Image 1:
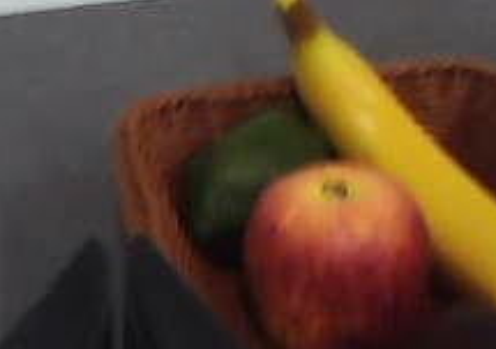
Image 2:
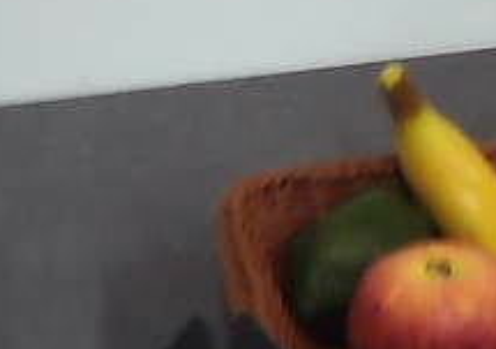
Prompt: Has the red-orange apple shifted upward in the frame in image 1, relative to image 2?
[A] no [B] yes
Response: B

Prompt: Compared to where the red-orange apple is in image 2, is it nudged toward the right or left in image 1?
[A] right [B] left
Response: B

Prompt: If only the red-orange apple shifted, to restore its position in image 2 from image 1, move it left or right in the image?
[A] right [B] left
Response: A

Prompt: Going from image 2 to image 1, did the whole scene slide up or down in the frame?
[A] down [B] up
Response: B

